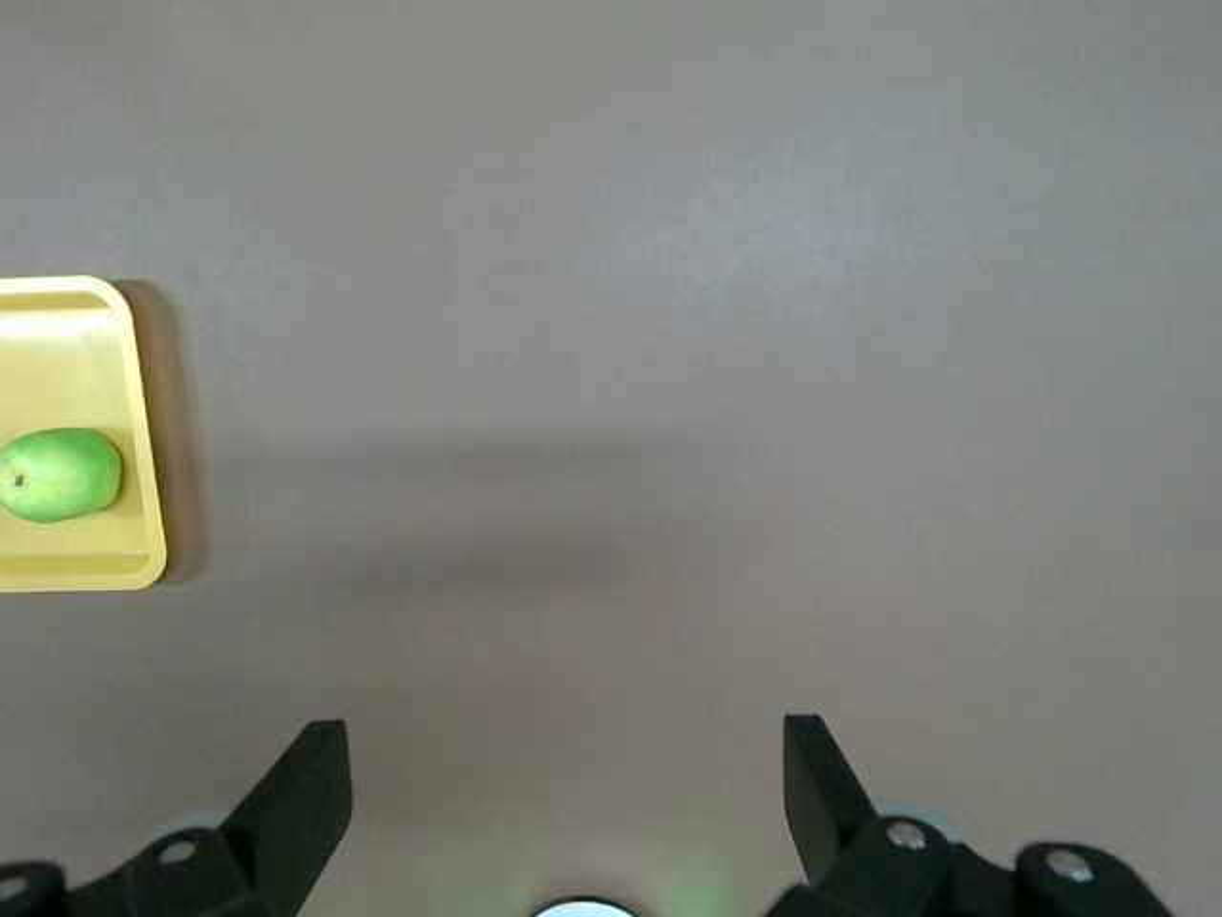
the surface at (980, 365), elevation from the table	0.0 cm.
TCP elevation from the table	45.1 cm.
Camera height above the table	59.9 cm.
